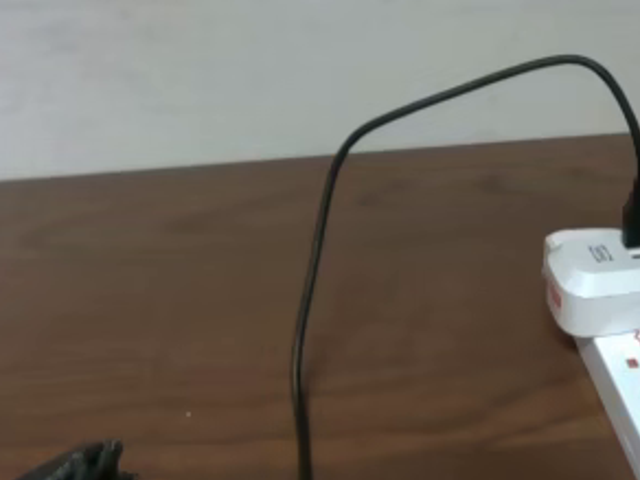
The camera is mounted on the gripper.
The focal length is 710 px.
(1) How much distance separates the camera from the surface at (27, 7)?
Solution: Estimated at 58 cm.
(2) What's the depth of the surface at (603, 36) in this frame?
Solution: Approximately 56 cm.
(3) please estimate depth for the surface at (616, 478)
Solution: It's roughly 28 cm from the lens.
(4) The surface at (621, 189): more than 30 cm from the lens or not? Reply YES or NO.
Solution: YES.
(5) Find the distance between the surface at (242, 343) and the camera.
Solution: I'd say 41 cm.
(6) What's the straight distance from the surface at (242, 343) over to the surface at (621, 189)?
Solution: Close to 30 cm.
